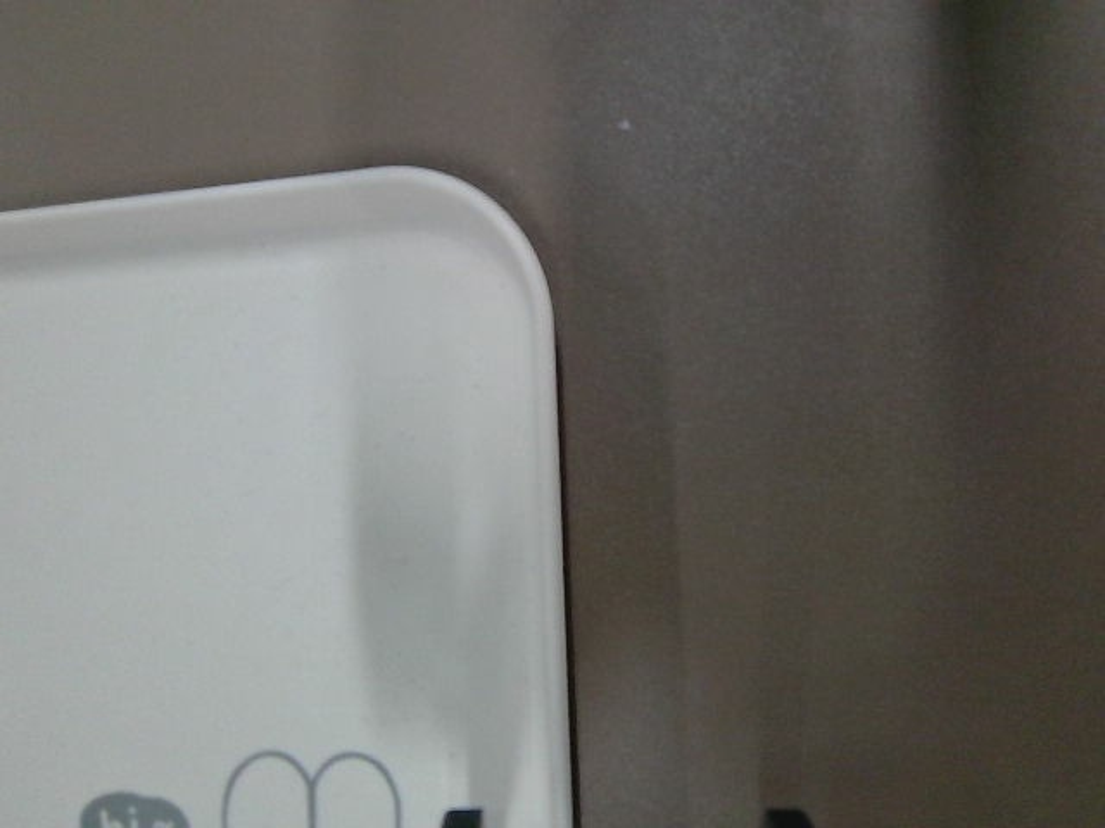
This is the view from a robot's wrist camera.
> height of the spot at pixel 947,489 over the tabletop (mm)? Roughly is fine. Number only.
0
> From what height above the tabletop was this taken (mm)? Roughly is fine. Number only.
162
